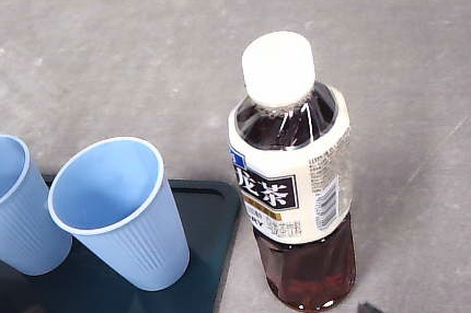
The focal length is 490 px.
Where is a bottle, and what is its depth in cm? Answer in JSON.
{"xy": [290, 127], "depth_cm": 22.6}
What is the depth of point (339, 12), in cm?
54.7
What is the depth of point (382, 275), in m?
0.36
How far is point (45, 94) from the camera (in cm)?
59.4
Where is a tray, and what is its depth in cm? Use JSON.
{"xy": [95, 309], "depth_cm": 39.8}
